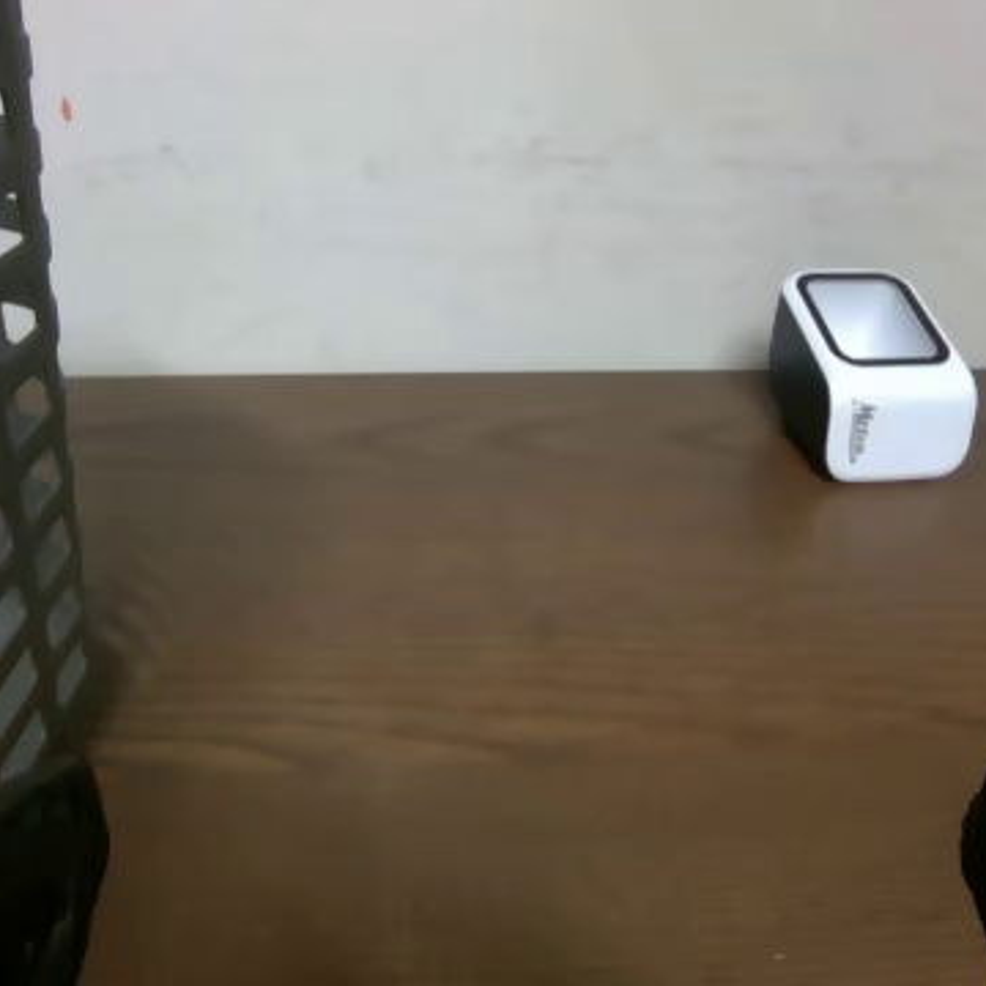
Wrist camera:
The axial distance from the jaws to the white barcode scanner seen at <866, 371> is 397 millimetres.
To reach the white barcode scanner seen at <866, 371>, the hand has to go right.
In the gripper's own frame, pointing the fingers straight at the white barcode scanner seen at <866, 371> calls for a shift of 183 millimetres to the right and 81 millimetres down.
